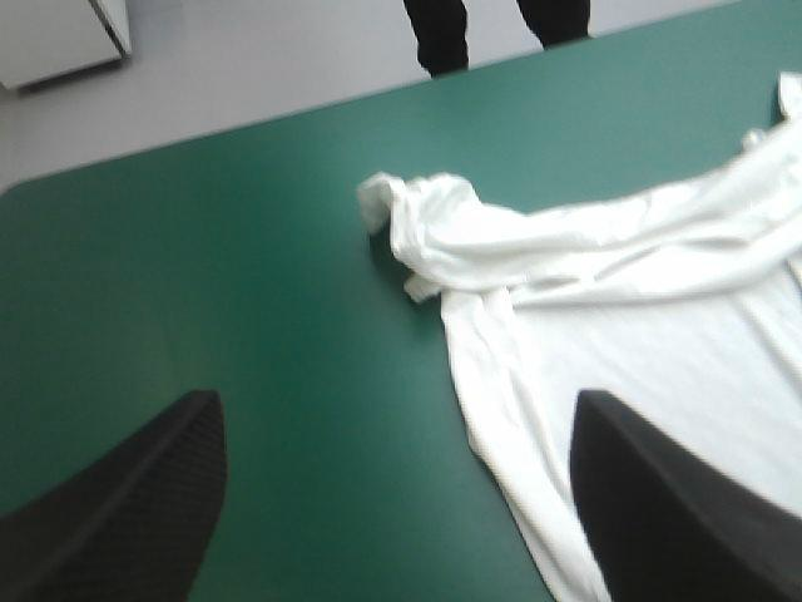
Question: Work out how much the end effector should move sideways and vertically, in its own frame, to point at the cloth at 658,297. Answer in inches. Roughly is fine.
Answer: 9 to the right / 5 down

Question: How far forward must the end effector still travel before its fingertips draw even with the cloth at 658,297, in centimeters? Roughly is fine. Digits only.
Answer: 37

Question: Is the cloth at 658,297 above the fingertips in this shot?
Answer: yes

